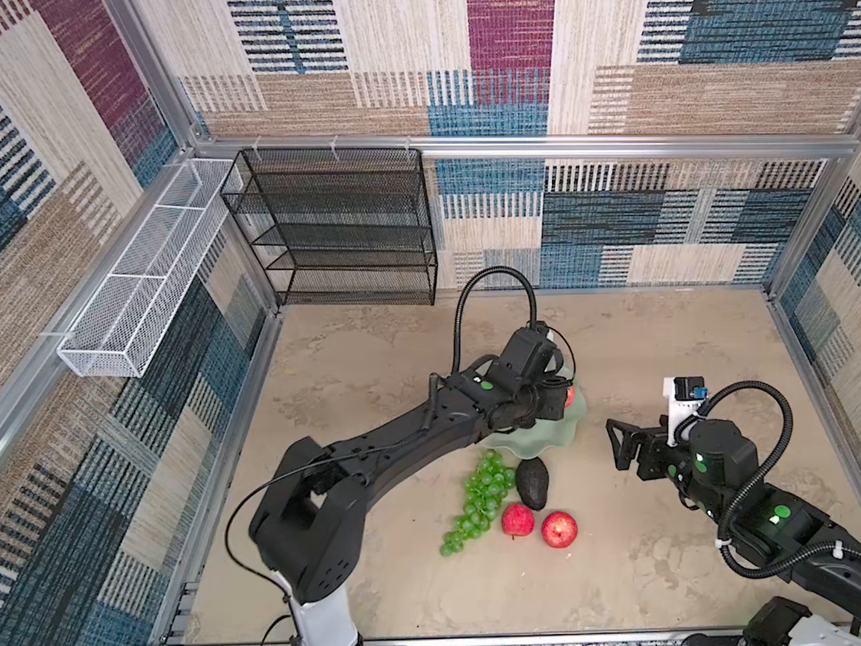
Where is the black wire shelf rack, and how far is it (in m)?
(329, 227), 1.130 m
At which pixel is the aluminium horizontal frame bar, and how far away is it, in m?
(617, 143), 1.008 m
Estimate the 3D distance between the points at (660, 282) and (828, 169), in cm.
40.0
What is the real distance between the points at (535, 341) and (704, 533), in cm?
48.0
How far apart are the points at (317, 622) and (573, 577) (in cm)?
42.5
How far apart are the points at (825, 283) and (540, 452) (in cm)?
71.0
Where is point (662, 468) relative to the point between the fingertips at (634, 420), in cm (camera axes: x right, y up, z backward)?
1.4, -4.9, 9.8
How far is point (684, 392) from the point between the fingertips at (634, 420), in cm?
13.6
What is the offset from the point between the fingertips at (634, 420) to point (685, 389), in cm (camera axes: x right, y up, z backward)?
3.6, 5.8, 12.1
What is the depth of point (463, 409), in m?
0.599
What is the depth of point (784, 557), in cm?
54.6
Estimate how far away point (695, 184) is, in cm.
107.5
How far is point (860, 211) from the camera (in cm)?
97.5
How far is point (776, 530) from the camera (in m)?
0.556
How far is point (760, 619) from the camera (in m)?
0.683
